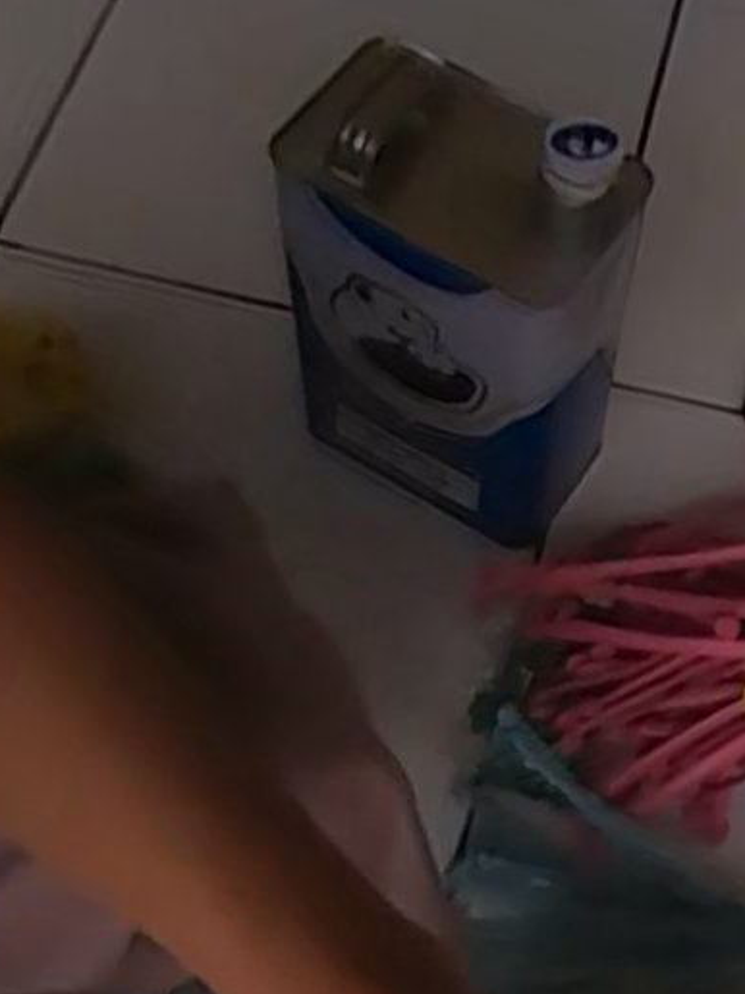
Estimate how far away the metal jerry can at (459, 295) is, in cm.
78.5
